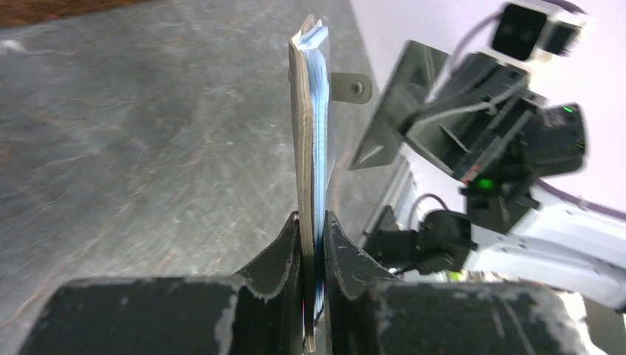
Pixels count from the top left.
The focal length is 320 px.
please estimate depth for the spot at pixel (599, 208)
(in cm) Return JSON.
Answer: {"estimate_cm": 36.7}
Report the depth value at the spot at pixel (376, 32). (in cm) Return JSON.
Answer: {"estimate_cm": 66.4}
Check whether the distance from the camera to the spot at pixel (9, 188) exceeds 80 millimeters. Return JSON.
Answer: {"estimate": true}
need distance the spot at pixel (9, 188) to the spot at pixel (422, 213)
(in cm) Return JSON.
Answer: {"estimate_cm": 78.8}
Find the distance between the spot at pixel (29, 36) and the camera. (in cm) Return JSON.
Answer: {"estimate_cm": 18.6}
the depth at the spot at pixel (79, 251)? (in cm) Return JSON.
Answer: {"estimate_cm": 18.9}
